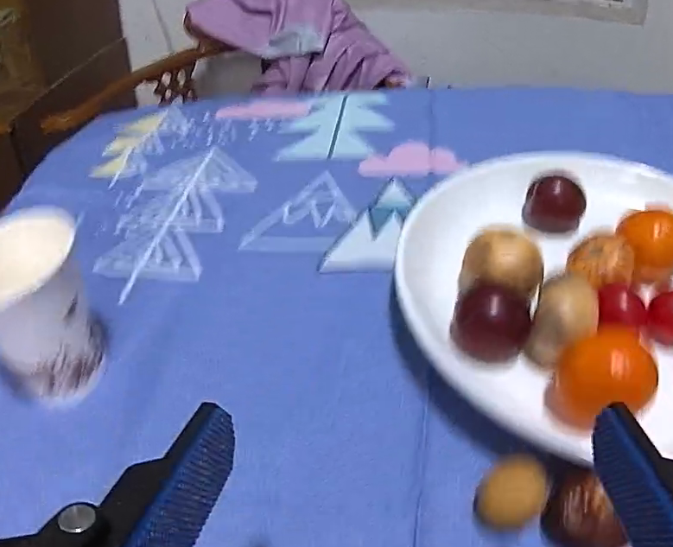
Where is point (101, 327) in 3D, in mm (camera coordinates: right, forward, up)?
(-145, 303, -33)

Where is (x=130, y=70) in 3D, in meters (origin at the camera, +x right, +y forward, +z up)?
(-0.568, 1.286, 0.537)

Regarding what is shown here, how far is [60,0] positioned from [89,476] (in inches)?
43.76

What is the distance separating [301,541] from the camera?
7.73 inches

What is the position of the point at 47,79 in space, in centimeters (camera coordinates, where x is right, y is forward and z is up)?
(-62.2, 94.8, 39.7)

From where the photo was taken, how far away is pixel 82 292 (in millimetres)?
247

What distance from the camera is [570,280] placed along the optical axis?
23.2 cm

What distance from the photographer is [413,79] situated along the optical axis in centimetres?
81.7

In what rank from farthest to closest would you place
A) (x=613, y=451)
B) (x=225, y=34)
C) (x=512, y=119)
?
(x=225, y=34) > (x=512, y=119) > (x=613, y=451)

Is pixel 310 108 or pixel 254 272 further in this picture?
pixel 310 108

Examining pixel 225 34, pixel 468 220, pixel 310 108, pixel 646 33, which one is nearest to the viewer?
pixel 468 220

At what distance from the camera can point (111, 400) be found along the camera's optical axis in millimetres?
258

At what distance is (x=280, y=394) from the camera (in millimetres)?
257

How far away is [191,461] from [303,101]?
0.477 meters

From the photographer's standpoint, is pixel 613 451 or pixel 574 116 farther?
pixel 574 116

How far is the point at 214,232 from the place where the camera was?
37.1 cm

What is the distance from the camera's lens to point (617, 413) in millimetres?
98

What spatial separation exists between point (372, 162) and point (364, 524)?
0.299 metres

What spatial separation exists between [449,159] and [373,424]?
257mm

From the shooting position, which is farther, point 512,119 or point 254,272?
point 512,119

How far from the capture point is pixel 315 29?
0.956 meters

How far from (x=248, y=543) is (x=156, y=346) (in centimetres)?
13.1

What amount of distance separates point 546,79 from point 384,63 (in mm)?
622
